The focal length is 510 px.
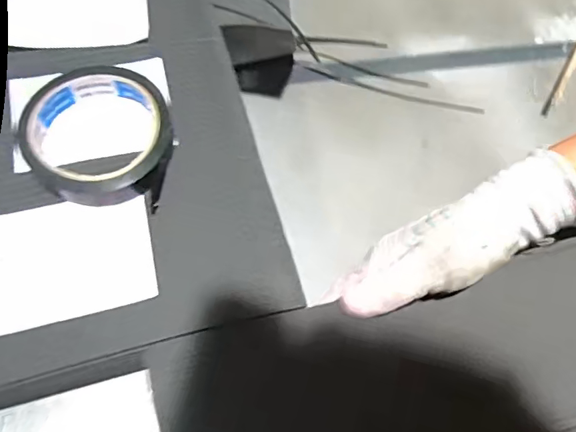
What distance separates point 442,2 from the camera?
177.4 cm

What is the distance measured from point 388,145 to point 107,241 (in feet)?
3.85

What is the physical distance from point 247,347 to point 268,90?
3.888 ft

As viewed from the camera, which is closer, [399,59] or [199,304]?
[199,304]

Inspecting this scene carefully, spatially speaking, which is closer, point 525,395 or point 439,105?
point 525,395

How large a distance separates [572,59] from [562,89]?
0.10 m

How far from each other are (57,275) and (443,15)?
1.76 meters

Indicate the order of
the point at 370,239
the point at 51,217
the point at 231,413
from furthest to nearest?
the point at 370,239
the point at 51,217
the point at 231,413

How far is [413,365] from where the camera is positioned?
0.31m

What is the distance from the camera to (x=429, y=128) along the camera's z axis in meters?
1.42

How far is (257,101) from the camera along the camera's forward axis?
1.39 m

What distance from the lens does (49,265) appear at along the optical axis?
0.31 m

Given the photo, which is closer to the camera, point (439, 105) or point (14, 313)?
point (14, 313)

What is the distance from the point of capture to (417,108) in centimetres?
143.0

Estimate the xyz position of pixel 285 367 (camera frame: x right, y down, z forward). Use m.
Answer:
(-0.001, 0.089, 0.301)

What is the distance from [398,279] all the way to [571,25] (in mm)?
1618

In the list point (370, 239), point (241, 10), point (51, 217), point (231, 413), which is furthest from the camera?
point (241, 10)

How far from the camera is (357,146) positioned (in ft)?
4.60

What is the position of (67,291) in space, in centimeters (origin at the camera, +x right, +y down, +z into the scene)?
(-13.2, 4.5, 30.6)

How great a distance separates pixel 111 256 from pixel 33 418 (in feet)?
0.40

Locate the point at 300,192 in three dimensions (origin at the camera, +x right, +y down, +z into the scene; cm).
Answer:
(3.3, -6.2, 134.6)

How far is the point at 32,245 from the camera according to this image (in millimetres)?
319

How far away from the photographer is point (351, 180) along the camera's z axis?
4.508 feet
